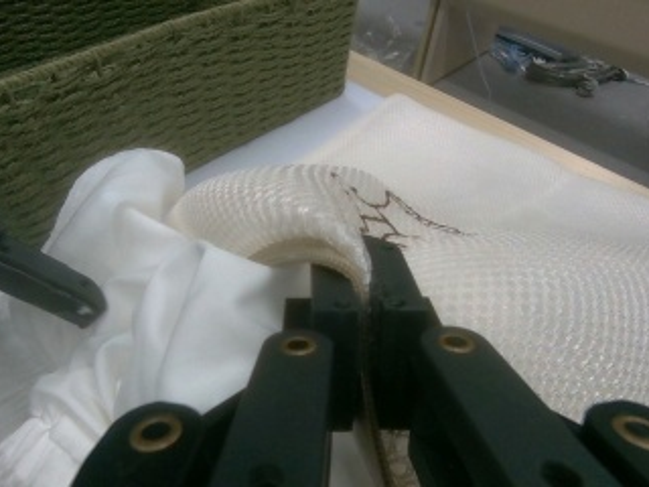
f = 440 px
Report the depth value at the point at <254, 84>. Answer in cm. 36.8 cm
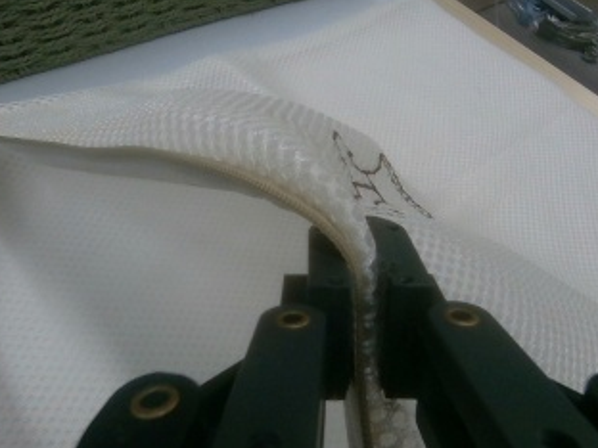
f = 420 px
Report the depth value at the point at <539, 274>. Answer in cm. 22.5 cm
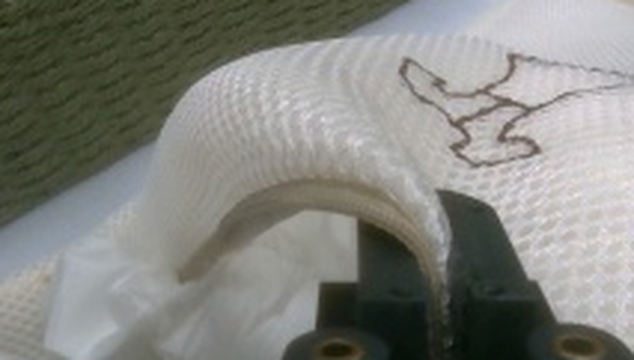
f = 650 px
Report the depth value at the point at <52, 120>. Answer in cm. 31.2 cm
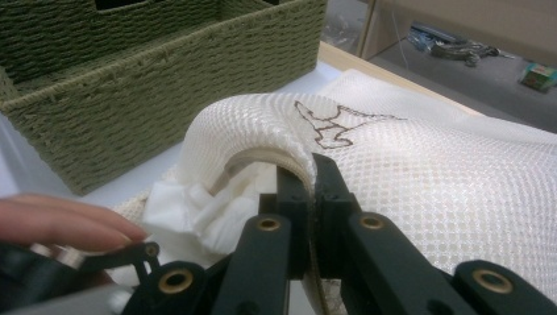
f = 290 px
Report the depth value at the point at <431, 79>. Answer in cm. 164.3 cm
